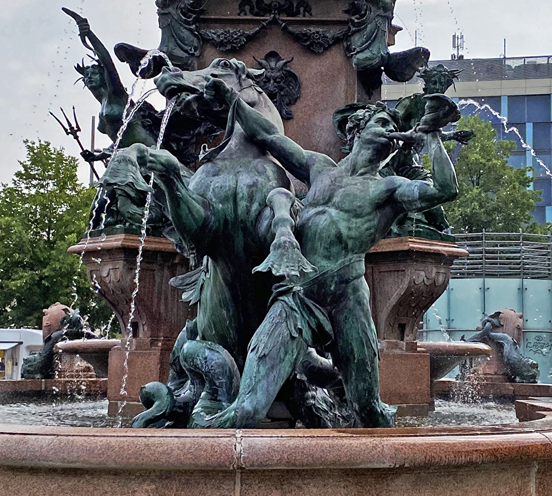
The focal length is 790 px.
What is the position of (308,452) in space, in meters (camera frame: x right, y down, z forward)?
(0.12, 0.75, 2.88)

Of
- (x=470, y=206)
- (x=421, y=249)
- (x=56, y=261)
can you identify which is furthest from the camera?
(x=470, y=206)

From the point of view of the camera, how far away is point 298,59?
25.9 ft

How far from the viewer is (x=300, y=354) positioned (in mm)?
4113

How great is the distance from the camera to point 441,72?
240 inches

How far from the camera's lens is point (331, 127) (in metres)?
7.79

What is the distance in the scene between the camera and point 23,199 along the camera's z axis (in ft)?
82.0

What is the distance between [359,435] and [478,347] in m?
5.58

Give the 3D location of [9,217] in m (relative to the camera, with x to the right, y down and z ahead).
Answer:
(-8.30, -0.97, 24.56)

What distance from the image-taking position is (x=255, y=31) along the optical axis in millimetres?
7832

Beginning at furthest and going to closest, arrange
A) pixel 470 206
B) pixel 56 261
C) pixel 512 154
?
pixel 512 154
pixel 470 206
pixel 56 261

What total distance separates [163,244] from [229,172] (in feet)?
9.11

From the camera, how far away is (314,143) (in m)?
7.82

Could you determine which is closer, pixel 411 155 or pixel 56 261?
pixel 411 155

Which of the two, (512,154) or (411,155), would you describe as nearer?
(411,155)

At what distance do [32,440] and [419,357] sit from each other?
15.7 feet

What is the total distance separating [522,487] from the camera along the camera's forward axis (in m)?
3.24

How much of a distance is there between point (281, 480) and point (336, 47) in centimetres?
575

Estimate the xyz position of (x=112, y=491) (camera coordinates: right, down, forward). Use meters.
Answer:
(-0.61, 0.91, 2.95)

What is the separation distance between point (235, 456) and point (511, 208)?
29.4m

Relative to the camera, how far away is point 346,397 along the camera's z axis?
4.48 metres

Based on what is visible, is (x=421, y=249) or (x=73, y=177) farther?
(x=73, y=177)

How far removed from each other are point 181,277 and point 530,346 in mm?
21717
